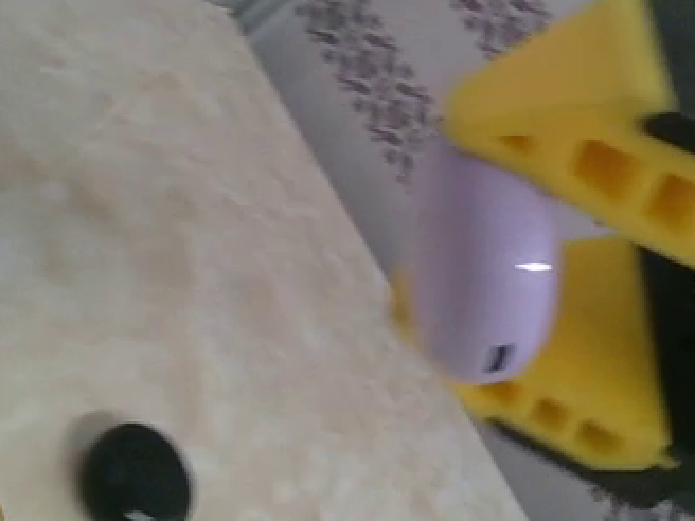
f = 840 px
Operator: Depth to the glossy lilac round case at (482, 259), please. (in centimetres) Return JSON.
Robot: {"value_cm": 13.3}
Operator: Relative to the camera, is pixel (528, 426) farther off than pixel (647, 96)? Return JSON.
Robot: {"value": true}
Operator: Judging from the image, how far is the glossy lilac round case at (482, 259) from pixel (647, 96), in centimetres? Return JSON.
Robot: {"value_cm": 3.6}
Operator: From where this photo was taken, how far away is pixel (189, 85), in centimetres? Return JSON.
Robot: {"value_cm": 61.2}
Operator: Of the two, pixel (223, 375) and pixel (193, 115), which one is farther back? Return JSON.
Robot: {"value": "pixel (193, 115)"}
